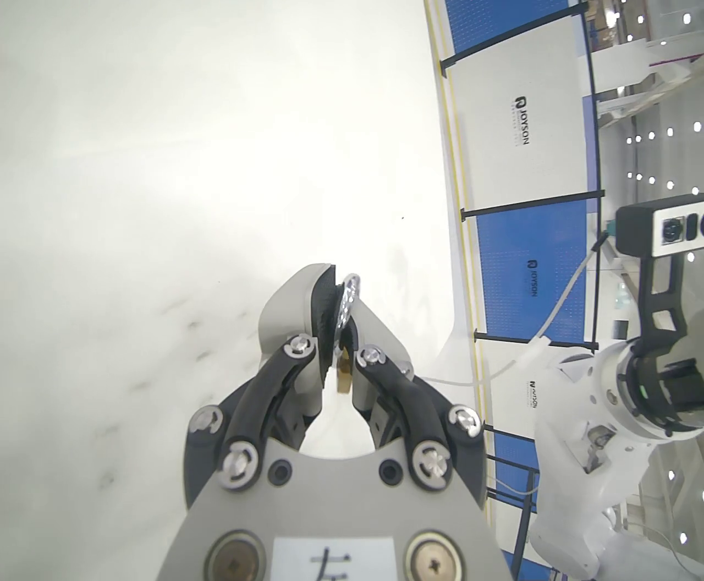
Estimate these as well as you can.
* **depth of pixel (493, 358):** 11.0 ft
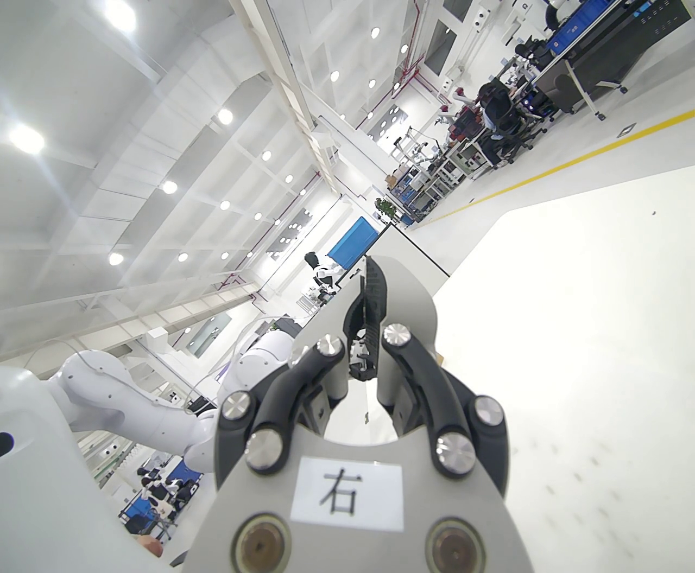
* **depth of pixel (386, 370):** 0.3 ft
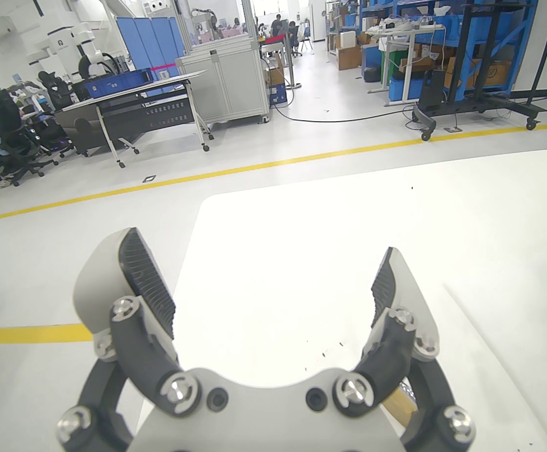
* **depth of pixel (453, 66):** 7.0 ft
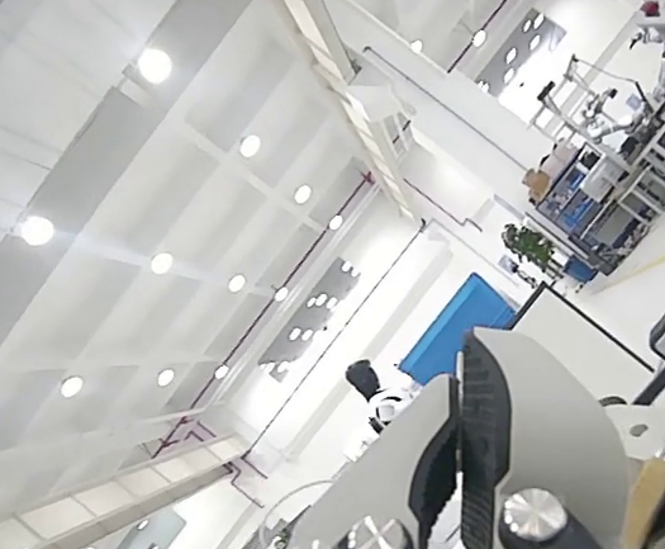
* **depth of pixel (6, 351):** 16.4 ft
